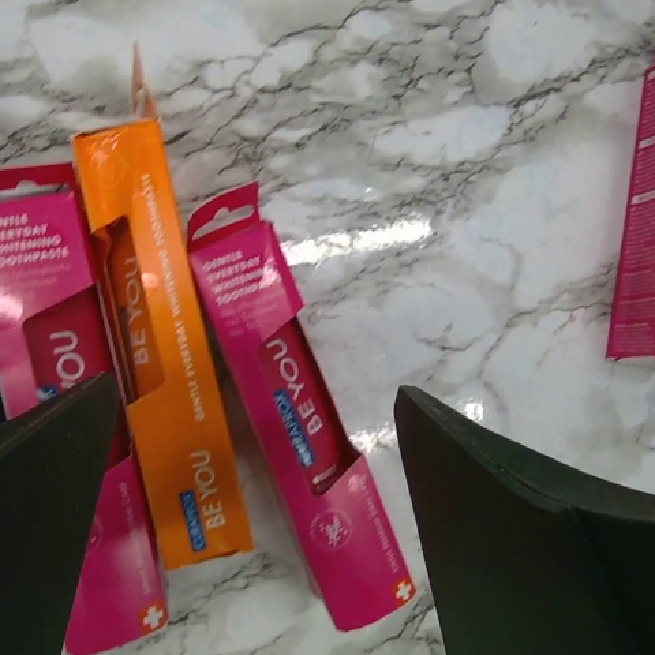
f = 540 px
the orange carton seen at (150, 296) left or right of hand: Left
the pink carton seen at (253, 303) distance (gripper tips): 2.2 in
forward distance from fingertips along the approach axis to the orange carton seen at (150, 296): 1.9 in
